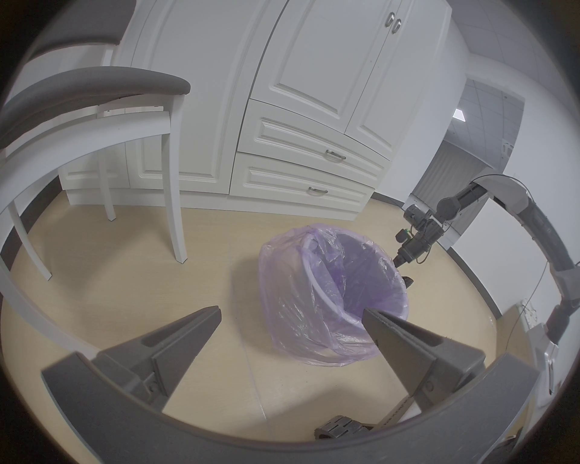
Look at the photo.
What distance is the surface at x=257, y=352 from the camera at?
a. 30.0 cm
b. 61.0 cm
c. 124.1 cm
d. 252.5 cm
a
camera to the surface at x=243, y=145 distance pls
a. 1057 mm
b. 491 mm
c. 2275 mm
b
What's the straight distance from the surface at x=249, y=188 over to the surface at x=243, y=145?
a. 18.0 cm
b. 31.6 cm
a
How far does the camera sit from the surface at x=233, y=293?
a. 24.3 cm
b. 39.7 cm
b
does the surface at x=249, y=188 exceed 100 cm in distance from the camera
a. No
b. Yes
a
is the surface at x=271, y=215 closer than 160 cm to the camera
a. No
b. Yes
b
